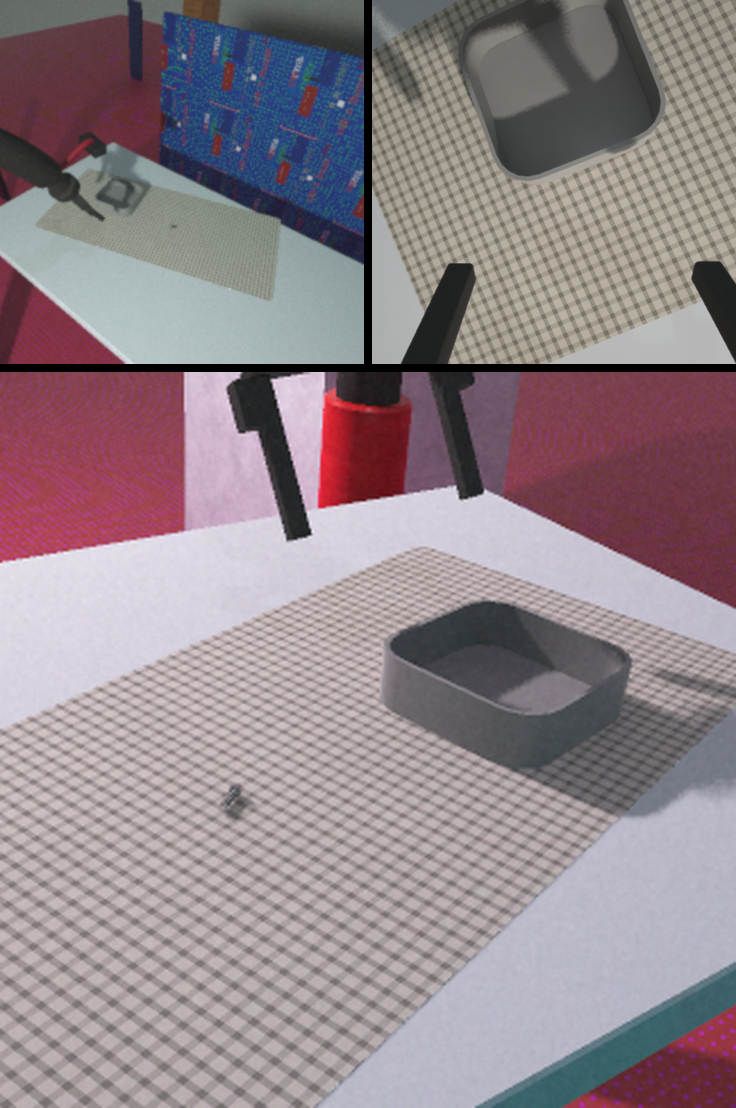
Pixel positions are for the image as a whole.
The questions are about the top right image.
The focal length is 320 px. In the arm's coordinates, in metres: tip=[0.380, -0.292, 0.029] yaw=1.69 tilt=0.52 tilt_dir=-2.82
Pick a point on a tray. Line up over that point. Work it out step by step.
Tray: pixel (561, 83)
Where the gripper would land: (587, 252)
Offset right in the image ≈ -0.018 m
Offset up in the image ≈ 0.123 m
Image right, in the arm's axes = (cos(yaw), sin(yaw)) = (cos(1.69), sin(1.69)) = (-0.119, 0.993)
Image up, in the arm's axes = (-sin(yaw), cos(yaw)) = (-0.993, -0.119)
Move = offset right * image right + offset up * image up = -0.018 * (-0.119, 0.993) + 0.123 * (-0.993, -0.119) = (-0.120, -0.033) m
Target = tip + move = (0.380, -0.292) + (-0.120, -0.033) = (0.260, -0.325) m
Distance to move = sqrt((-0.120)^2 + (-0.033)^2) = 0.124 m
Lined up to begin with (within 0.02 m)? 0.124 >= 0.02, so no
